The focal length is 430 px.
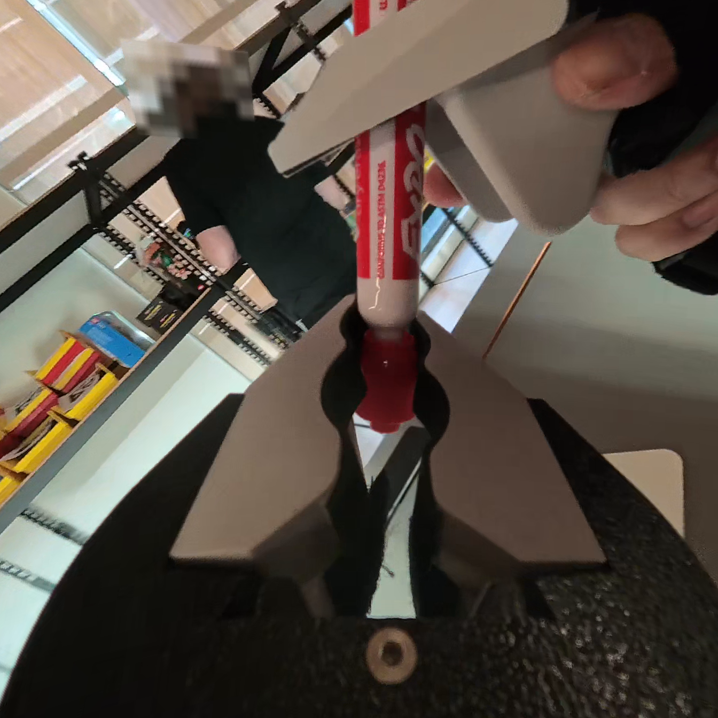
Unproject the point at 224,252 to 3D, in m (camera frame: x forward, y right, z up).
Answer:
(1.616, -0.485, 0.388)

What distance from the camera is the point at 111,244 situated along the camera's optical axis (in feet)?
7.468

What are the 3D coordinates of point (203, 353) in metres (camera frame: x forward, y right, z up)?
(2.443, -0.845, 0.023)

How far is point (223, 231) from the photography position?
5.202ft

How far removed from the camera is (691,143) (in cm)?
9.1

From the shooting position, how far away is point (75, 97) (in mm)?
2238

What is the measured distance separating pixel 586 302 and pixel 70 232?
223.3 centimetres

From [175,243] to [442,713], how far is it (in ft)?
6.448

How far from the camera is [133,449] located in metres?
2.277

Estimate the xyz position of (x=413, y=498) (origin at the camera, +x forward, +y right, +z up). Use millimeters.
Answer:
(745, 98, -245)

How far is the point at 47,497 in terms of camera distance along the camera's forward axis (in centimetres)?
210.4

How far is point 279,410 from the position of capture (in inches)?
3.62

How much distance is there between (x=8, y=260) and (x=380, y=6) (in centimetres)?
207.1

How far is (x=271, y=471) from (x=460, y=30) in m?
0.088

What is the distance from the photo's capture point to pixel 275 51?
2.227m

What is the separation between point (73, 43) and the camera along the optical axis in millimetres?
2237
